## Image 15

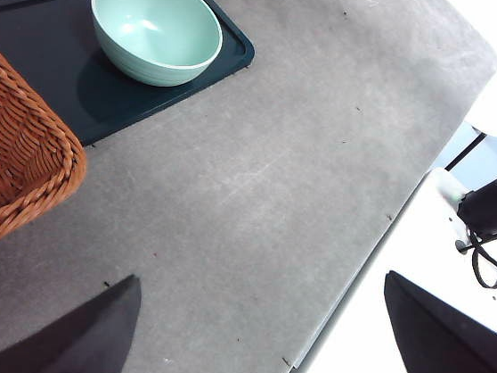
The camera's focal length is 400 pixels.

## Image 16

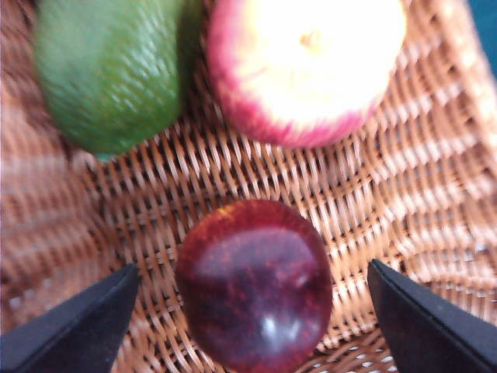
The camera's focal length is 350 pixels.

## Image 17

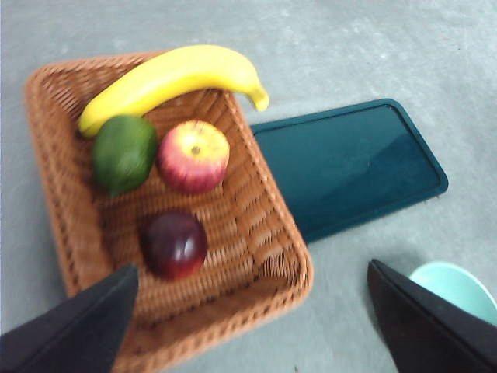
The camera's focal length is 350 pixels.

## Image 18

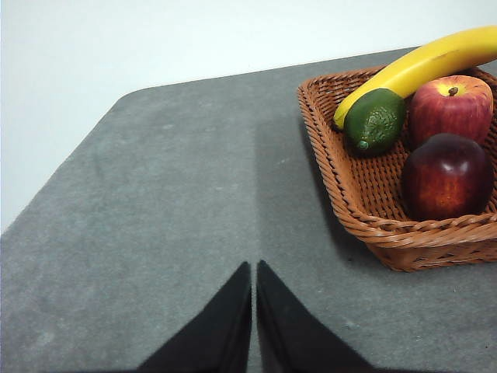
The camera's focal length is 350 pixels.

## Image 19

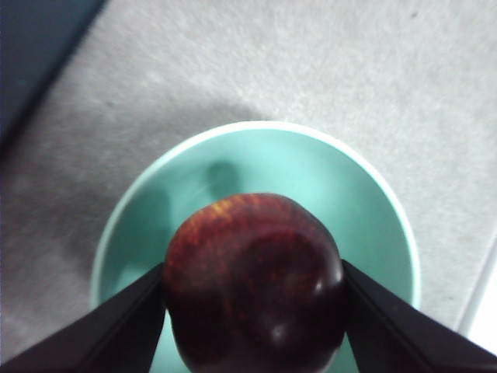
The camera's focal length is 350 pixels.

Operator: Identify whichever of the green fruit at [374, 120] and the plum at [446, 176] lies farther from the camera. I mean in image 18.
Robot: green fruit
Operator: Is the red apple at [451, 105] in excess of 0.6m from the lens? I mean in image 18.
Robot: No
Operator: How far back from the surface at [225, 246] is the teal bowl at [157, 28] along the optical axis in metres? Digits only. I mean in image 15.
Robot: 0.07
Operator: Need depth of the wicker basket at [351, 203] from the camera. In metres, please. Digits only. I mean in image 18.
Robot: 0.23
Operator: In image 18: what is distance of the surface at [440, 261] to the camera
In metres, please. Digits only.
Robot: 0.23
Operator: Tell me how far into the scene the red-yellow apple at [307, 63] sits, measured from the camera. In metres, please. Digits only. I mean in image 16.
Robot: 0.11
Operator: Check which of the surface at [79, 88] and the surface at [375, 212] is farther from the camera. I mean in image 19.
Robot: surface at [79, 88]
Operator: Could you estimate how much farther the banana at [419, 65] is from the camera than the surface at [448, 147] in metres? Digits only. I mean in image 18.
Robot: 0.13
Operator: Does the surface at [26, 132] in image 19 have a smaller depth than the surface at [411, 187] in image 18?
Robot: Yes
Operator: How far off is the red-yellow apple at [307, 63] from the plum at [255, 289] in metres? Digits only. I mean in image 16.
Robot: 0.07
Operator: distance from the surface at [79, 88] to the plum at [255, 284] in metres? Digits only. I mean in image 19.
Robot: 0.14
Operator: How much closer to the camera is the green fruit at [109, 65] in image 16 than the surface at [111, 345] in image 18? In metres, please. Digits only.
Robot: 0.12
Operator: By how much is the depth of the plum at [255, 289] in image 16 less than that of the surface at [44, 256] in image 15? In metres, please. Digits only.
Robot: 0.19
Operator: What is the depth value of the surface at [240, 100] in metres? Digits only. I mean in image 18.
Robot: 0.59
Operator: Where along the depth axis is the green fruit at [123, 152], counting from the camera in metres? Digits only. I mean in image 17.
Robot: 0.33
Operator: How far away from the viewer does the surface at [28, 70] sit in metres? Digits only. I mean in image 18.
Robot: 0.69
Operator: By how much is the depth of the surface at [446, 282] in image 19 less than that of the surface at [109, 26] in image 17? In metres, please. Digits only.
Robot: 0.26
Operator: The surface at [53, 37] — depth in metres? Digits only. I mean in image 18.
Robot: 0.66
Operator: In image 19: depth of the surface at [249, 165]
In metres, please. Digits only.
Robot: 0.17
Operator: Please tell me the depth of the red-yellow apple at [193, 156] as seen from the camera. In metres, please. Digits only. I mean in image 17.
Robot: 0.33
